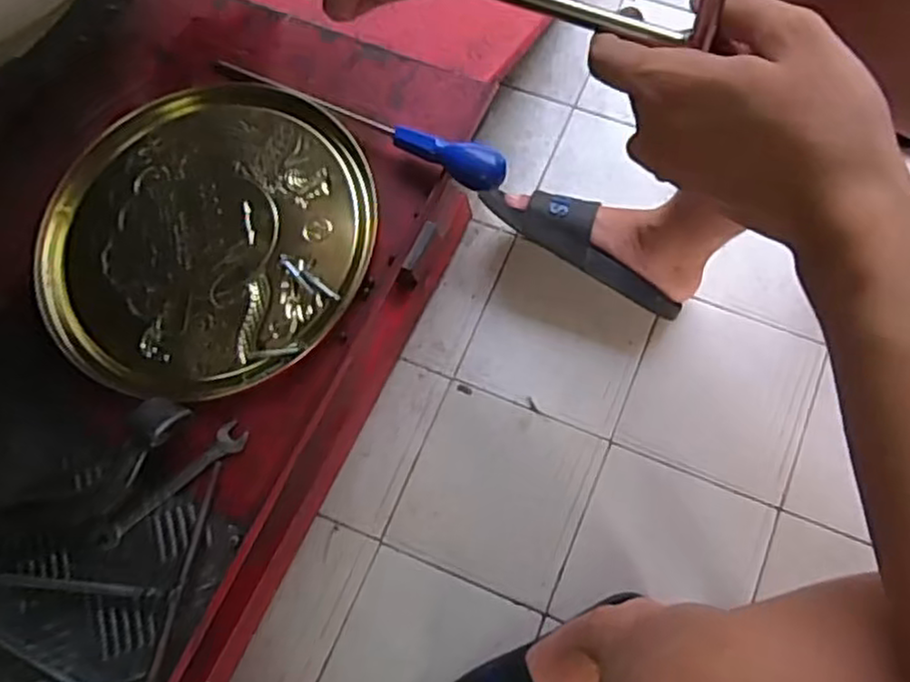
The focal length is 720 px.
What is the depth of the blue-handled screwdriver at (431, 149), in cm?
57.5
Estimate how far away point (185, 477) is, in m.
0.51
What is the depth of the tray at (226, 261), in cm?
56.6
